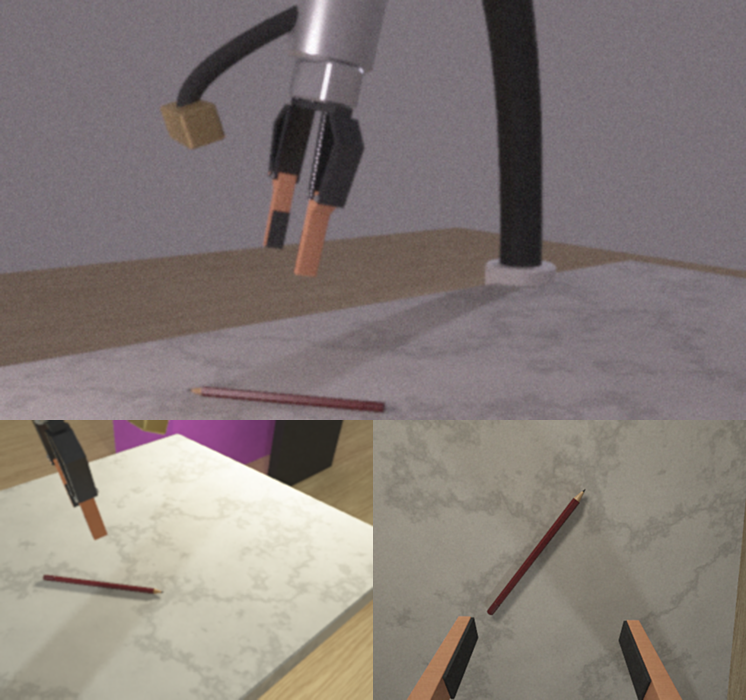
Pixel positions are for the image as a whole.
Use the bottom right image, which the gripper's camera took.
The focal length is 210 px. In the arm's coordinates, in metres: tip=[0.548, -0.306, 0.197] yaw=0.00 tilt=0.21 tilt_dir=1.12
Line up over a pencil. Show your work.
Pencil: pixel (535, 552)
Where the gripper would land: (541, 560)
Offset right in the picture ≈ -0.005 m
Offset up in the picture ≈ 0.010 m
Picture right, in the arm's axes = (cos(yaw), sin(yaw)) = (cos(0.00), sin(0.00)) = (1.000, 0.000)
Picture up, in the arm's axes = (-sin(yaw), cos(yaw)) = (0.000, 1.000)
Move = offset right × picture right + offset up × picture up = -0.005 × (1.000, 0.000) + 0.010 × (0.000, 1.000) = (-0.005, 0.010) m
New position = tip + move = (0.548, -0.306) + (-0.005, 0.010) = (0.543, -0.296) m
Distance to move = √((-0.005)² + 0.010²) = 0.011 m
Lined up already (within 0.02 m)? 0.011 < 0.02, so yes
